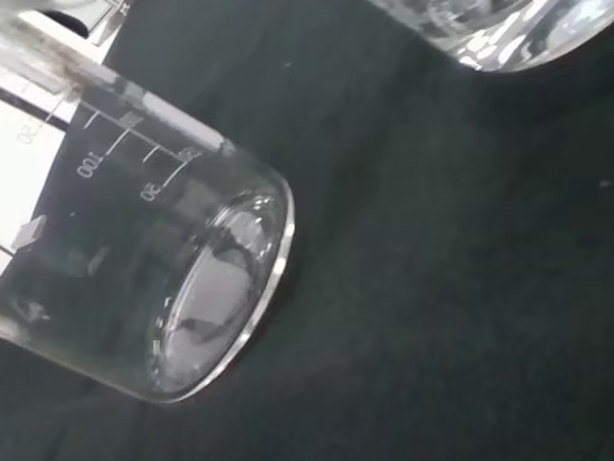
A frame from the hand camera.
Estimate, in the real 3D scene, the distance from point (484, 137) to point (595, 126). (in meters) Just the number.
0.027
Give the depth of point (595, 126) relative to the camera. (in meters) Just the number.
0.143
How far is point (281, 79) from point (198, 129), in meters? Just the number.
0.060
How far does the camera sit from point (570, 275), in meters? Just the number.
0.132
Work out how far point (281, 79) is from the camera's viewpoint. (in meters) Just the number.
0.273
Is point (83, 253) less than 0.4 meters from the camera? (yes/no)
Yes
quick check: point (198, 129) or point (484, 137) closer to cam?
point (484, 137)
